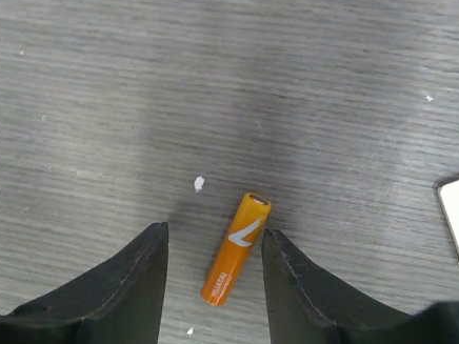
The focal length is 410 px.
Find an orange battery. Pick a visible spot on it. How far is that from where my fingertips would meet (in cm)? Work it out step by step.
Where the fingertips would meet: pixel (213, 237), depth ≈ 14.9 cm
Orange battery: pixel (254, 209), depth ≈ 14.2 cm
Forward = object depth - fingertip depth = 14.2 - 14.9 = -0.7 cm
Right of the fingertips ≈ 1.4 cm
Down from the fingertips ≈ -1.0 cm
Total distance = √(forward² + right² + down²) = √((-0.7)² + 1.4² + (-1.0)²) = 1.9 cm
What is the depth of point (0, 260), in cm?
16.7
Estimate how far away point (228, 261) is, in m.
0.147
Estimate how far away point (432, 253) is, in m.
0.144
